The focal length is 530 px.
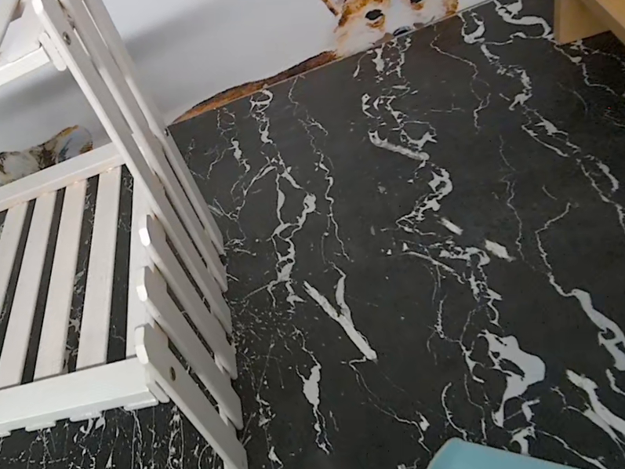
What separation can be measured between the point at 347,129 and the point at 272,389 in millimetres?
256

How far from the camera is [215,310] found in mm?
425

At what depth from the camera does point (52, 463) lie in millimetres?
409

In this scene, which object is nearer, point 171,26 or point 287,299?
point 287,299

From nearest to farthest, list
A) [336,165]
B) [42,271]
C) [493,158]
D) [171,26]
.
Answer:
[42,271]
[493,158]
[336,165]
[171,26]

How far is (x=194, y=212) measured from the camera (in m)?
0.424

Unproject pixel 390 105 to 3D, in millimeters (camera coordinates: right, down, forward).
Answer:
(70, -120, 560)

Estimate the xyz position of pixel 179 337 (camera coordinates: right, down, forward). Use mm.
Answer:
(-79, 57, 311)

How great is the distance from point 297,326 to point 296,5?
13.68 inches

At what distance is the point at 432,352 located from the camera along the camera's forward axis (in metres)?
0.410

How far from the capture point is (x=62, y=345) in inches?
12.10

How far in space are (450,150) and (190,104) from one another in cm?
31.8

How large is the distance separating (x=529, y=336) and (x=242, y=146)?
30.7 centimetres

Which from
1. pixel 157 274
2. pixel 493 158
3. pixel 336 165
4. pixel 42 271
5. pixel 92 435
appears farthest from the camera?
pixel 336 165

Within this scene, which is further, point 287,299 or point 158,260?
point 287,299

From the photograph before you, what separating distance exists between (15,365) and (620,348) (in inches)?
14.44

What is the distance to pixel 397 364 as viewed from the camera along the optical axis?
40.9 cm

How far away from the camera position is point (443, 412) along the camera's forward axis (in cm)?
38.6

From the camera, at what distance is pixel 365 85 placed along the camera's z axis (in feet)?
1.927

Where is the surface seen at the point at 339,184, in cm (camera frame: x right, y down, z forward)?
(1.9, -4.4, 51.5)

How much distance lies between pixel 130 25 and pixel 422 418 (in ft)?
1.530

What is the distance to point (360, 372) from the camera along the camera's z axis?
41.0 centimetres

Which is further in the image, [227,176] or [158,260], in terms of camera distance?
[227,176]
